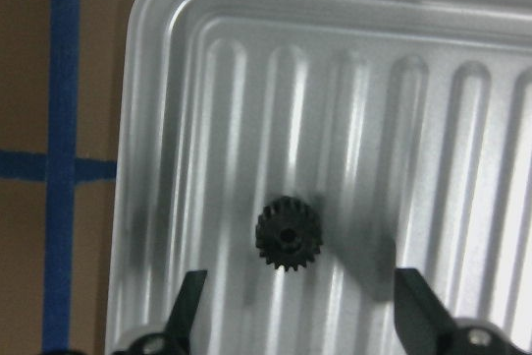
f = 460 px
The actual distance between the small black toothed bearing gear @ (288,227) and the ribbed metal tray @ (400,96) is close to 5.6cm.
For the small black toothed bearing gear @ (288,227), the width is 2.0cm.
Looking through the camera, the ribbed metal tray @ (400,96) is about 15.1cm away.
